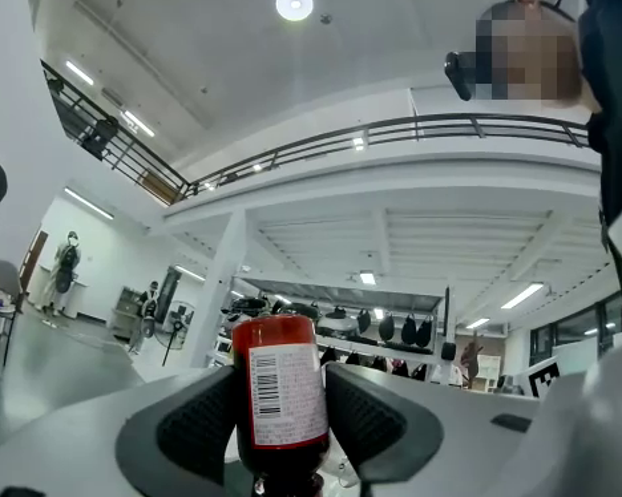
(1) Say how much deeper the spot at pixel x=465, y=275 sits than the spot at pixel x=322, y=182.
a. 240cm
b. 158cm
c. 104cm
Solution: c. 104cm
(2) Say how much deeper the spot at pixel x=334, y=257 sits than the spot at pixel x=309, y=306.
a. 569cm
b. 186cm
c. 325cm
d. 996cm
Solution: b. 186cm
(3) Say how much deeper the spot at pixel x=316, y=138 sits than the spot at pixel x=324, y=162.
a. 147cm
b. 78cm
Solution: b. 78cm
